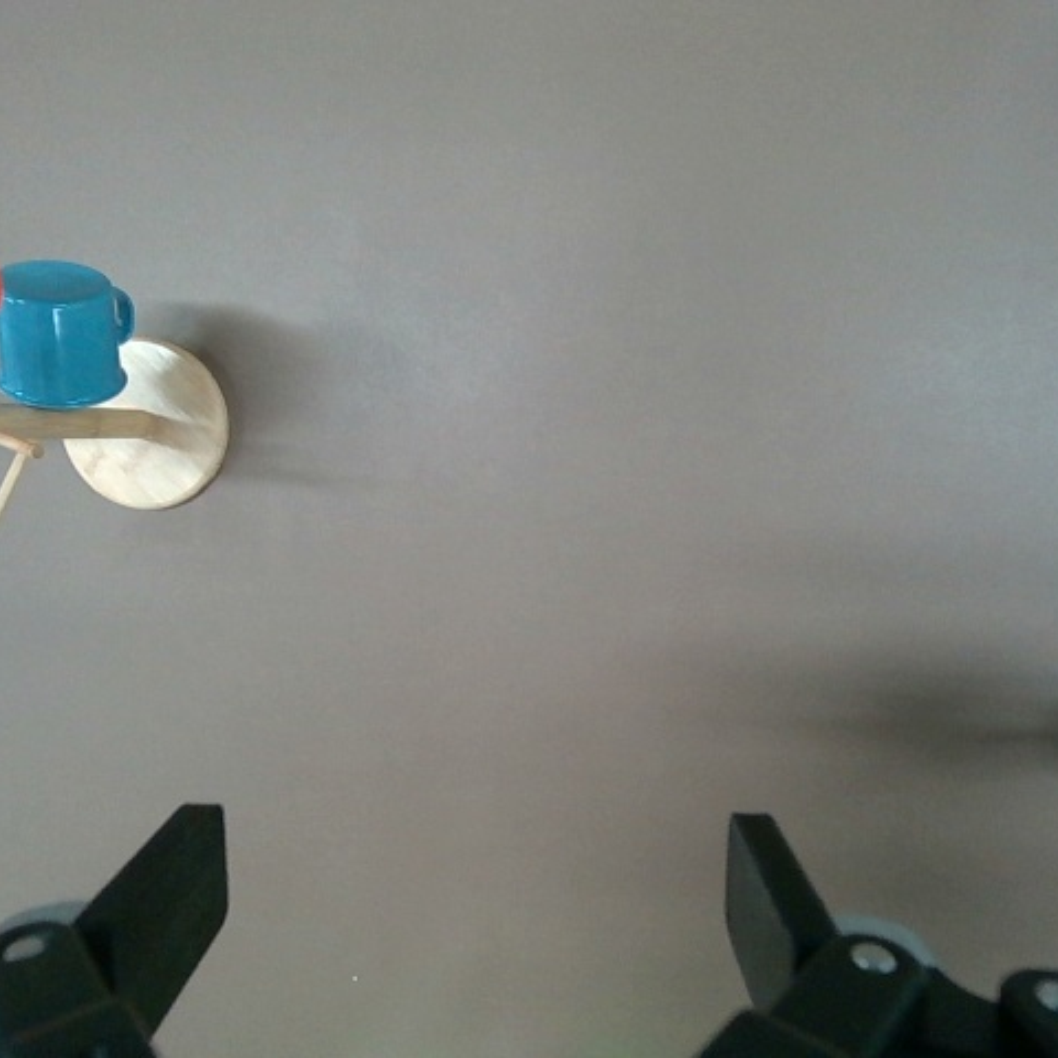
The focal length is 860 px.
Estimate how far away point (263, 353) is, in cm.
65.2
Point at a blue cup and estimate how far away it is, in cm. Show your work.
Pixel: (62, 320)
Edges: (54, 408), (71, 264)
Span in the image = √((71 − 54)² + (408 − 264)²) = 145 px
True span ≈ 9.0 cm
Depth = focal length × true span ÷ span in the image = 860 × 9.0 ÷ 145 = 53.4 cm
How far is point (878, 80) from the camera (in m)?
0.595
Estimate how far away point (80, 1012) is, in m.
0.090
